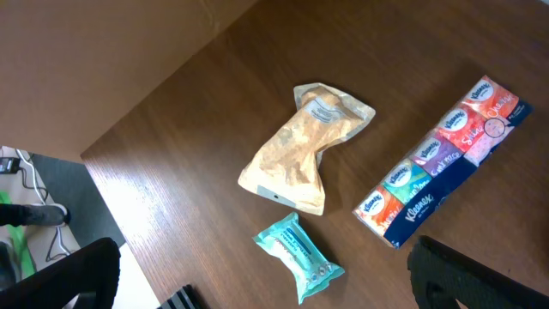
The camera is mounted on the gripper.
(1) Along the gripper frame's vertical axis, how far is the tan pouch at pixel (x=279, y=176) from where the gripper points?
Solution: Go 15.5 centimetres down.
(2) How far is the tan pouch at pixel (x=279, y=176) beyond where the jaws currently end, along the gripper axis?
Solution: About 31.7 centimetres, forward only.
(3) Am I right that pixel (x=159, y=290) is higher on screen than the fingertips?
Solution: No.
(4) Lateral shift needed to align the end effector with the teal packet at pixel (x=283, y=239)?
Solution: About 1.2 centimetres right.
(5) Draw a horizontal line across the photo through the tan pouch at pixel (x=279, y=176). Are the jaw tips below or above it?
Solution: The jaw tips appear below the tan pouch at pixel (x=279, y=176) in the photo.
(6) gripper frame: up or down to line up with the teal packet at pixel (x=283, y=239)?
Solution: It's down in the gripper's frame.
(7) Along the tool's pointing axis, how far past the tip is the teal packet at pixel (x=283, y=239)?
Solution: About 24.1 centimetres, forward only.
